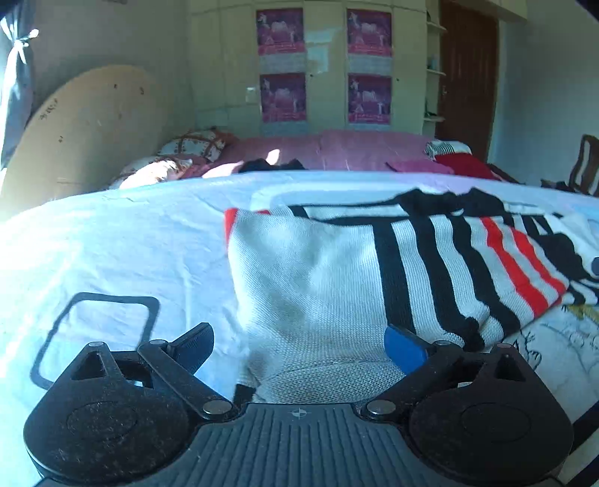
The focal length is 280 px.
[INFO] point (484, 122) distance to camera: 2.55 m
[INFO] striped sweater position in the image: (393, 262)
